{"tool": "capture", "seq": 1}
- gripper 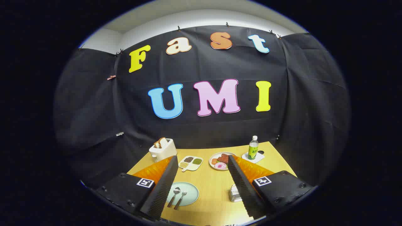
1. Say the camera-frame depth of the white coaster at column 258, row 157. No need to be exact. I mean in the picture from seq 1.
59cm
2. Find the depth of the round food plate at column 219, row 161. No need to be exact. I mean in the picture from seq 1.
65cm
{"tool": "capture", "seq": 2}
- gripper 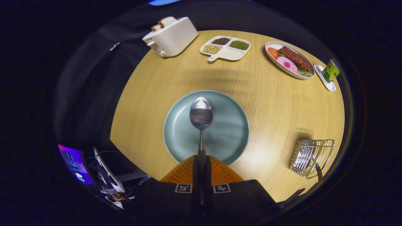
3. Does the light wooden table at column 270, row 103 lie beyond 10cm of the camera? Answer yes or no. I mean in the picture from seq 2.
Yes
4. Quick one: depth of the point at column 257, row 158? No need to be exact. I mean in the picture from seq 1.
59cm
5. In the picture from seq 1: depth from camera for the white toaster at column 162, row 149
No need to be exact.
64cm
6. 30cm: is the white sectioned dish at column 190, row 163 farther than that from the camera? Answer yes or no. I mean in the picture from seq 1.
Yes
